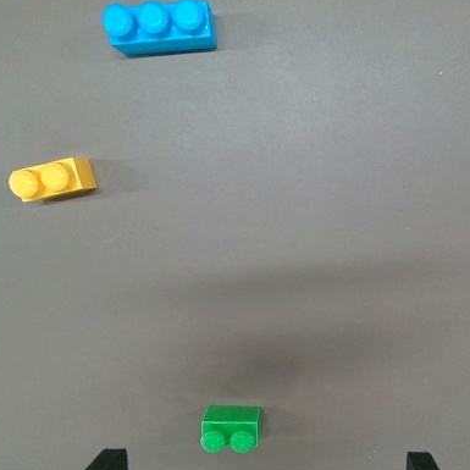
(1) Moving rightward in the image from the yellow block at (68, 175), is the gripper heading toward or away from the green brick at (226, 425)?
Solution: toward
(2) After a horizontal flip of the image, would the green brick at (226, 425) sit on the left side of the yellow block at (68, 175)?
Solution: yes
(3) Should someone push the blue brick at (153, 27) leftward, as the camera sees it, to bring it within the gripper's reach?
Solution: no
